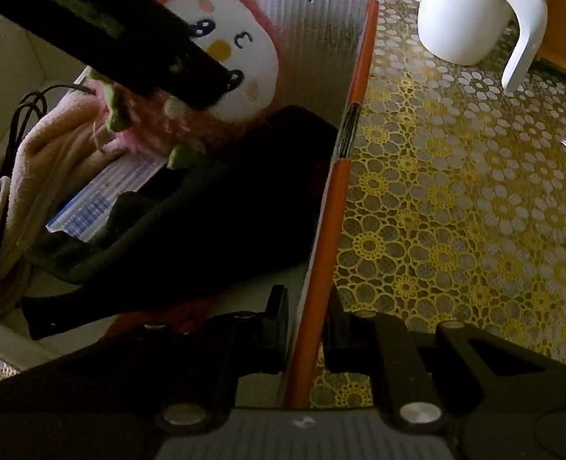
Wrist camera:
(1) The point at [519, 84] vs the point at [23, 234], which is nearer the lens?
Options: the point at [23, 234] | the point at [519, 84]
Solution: the point at [23, 234]
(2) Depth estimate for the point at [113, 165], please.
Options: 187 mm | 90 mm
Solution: 187 mm
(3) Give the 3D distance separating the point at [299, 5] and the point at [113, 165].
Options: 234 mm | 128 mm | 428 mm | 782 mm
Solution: 128 mm
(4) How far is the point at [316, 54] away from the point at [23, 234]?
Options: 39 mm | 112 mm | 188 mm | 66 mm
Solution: 188 mm
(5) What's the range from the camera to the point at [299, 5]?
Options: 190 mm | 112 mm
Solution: 190 mm
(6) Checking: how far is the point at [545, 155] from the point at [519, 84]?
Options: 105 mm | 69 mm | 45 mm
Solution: 69 mm
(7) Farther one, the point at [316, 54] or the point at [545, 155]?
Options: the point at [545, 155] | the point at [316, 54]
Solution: the point at [545, 155]
